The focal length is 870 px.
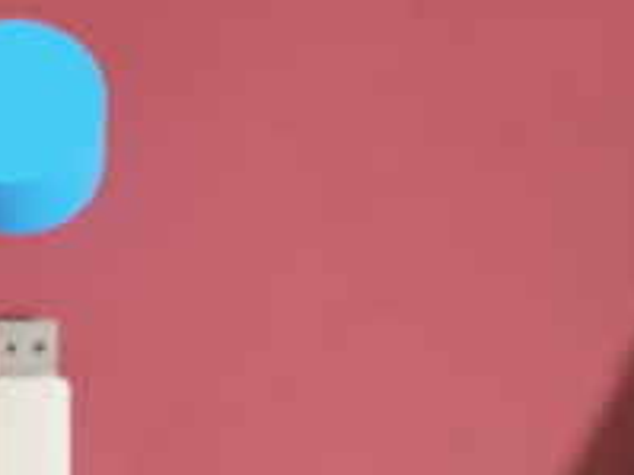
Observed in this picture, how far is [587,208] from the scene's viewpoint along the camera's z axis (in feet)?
0.679

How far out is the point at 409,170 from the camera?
0.659 ft

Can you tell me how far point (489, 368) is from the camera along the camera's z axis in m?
0.185

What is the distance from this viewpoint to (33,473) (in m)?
0.145
